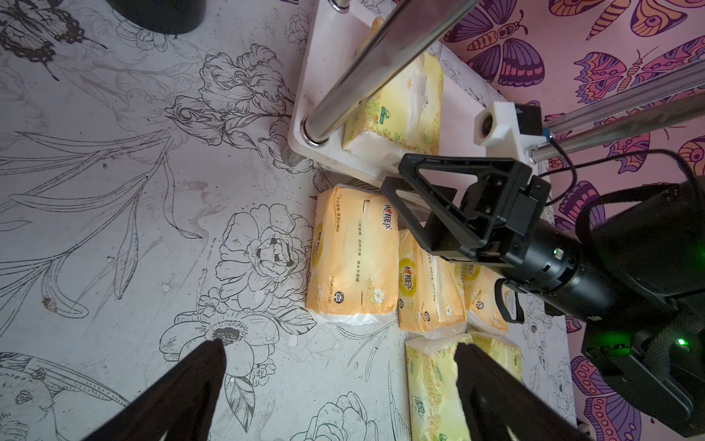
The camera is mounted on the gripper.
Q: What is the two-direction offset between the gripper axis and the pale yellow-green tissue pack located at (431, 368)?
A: Right 110 millimetres, down 202 millimetres
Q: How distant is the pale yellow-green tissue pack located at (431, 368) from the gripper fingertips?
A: Around 263 millimetres
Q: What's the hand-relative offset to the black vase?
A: Left 162 millimetres, up 138 millimetres, forward 211 millimetres
